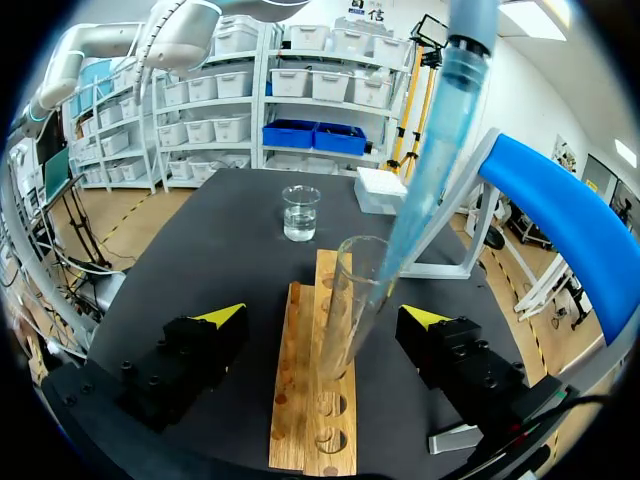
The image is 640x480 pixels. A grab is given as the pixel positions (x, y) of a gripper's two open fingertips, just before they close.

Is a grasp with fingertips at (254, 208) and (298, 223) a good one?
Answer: No

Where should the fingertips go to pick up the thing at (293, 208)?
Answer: [[276, 208], [324, 211]]

